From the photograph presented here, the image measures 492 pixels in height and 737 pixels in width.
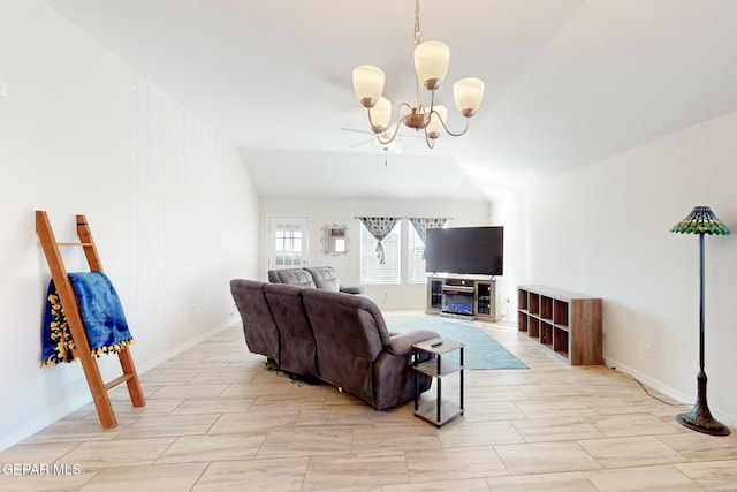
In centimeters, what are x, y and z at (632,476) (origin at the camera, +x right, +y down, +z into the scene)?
(160, 139, 184)

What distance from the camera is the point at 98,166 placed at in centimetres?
270

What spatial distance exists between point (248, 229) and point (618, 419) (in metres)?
5.97

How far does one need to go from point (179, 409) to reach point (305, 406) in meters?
1.05

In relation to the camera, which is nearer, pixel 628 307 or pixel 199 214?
pixel 628 307

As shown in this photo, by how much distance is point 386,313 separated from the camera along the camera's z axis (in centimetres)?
639

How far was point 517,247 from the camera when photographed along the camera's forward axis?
5.74 meters

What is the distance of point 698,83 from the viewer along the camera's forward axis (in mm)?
2242

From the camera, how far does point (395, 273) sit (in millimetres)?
6941

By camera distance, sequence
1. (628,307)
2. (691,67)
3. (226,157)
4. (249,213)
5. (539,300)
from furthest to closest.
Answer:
(249,213) > (226,157) > (539,300) > (628,307) > (691,67)

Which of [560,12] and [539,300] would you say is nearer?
[560,12]

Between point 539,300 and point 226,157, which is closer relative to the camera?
point 539,300

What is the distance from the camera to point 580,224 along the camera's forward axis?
3.98m

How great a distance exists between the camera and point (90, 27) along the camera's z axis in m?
2.42

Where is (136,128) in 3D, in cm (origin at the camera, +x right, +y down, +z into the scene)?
(-239, -121, 314)

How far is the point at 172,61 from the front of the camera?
2.79 m

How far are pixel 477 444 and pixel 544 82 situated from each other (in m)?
3.12

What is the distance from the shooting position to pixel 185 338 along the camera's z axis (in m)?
4.00

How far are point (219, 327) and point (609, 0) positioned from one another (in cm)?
569

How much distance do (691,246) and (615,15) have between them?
200cm

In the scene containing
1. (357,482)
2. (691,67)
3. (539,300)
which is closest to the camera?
(357,482)

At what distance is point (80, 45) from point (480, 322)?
628 cm

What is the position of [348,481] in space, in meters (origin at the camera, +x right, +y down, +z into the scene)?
(-0.12, 1.38, 1.79)
